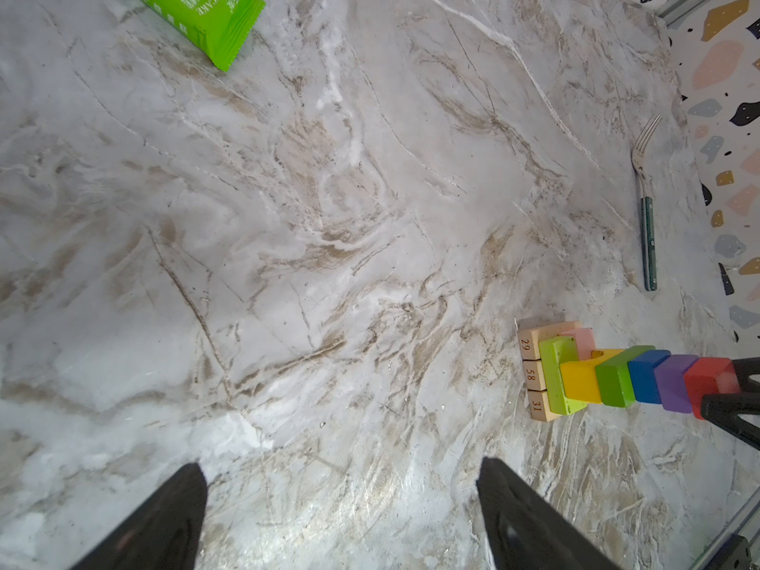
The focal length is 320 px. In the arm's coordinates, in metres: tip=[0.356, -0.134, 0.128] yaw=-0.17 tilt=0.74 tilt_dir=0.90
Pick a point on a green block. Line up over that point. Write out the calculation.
Green block: at (614, 381)
Going straight down, the gripper lands at: (264, 418)
Offset right in the image: about 0.245 m
Offset up in the image: about 0.019 m
Image right, in the arm's axes = (cos(yaw), sin(yaw)) = (cos(-0.17), sin(-0.17)) = (0.986, -0.169)
Image up, in the arm's axes = (-sin(yaw), cos(yaw)) = (0.169, 0.986)
Move = offset right * image right + offset up * image up = 0.245 * (0.986, -0.169) + 0.019 * (0.169, 0.986) = (0.245, -0.023) m
Target = tip + move = (0.356, -0.134) + (0.245, -0.023) = (0.601, -0.157) m
Distance to move = sqrt(0.245^2 + (-0.023)^2) = 0.246 m
Already lined up (within 0.02 m)? 0.246 >= 0.02, so no
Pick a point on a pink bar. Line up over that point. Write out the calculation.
Pink bar: at (583, 335)
Going straight down, the gripper lands at: (264, 418)
Offset right in the image: about 0.282 m
Offset up in the image: about 0.053 m
Image right, in the arm's axes = (cos(yaw), sin(yaw)) = (cos(-0.17), sin(-0.17)) = (0.986, -0.169)
Image up, in the arm's axes = (-sin(yaw), cos(yaw)) = (0.169, 0.986)
Move = offset right * image right + offset up * image up = 0.282 * (0.986, -0.169) + 0.053 * (0.169, 0.986) = (0.287, 0.005) m
Target = tip + move = (0.356, -0.134) + (0.287, 0.005) = (0.643, -0.129) m
Distance to move = sqrt(0.287^2 + 0.005^2) = 0.287 m
Already lined up (within 0.02 m)? 0.287 >= 0.02, so no
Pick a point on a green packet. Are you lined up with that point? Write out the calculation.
Green packet: at (215, 24)
Going straight down, the gripper lands at: (264, 418)
Offset right in the image: about -0.044 m
Offset up in the image: about 0.227 m
Image right, in the arm's axes = (cos(yaw), sin(yaw)) = (cos(-0.17), sin(-0.17)) = (0.986, -0.169)
Image up, in the arm's axes = (-sin(yaw), cos(yaw)) = (0.169, 0.986)
Move = offset right * image right + offset up * image up = -0.044 * (0.986, -0.169) + 0.227 * (0.169, 0.986) = (-0.005, 0.231) m
Target = tip + move = (0.356, -0.134) + (-0.005, 0.231) = (0.351, 0.097) m
Distance to move = sqrt((-0.005)^2 + 0.231^2) = 0.231 m
Lined up (within 0.02 m)? 0.231 >= 0.02, so no
